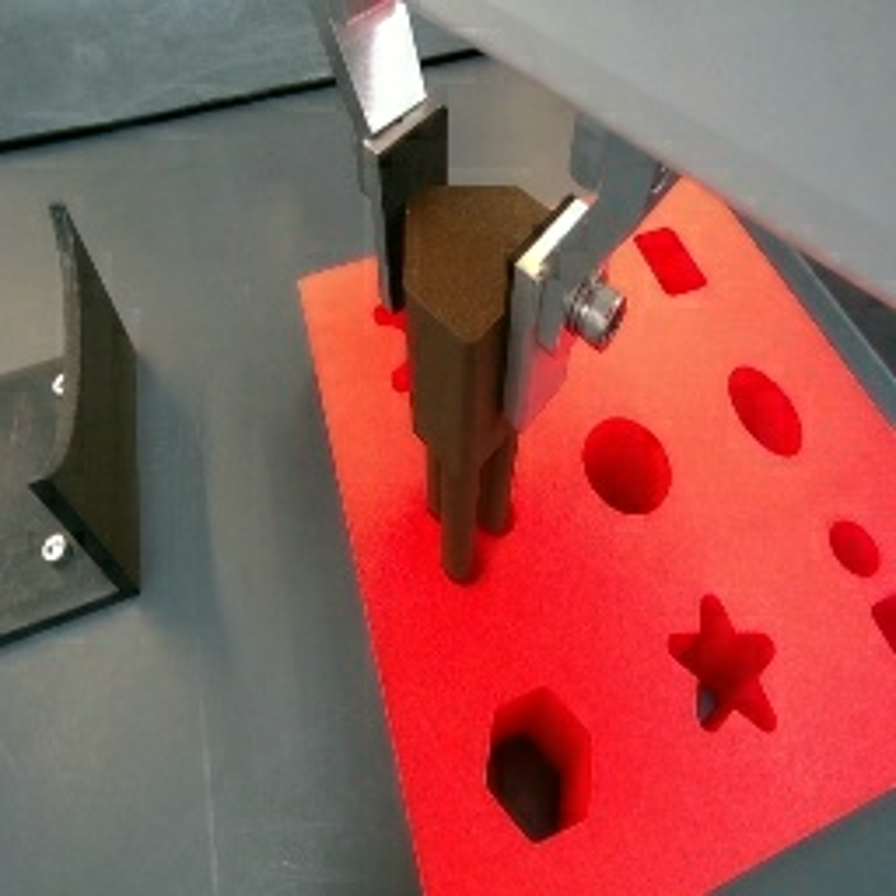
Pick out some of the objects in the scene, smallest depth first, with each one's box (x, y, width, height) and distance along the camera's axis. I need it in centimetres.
- red shape sorting board: [301, 182, 595, 714], 18.5 cm
- black metal bracket: [0, 206, 140, 438], 21.0 cm

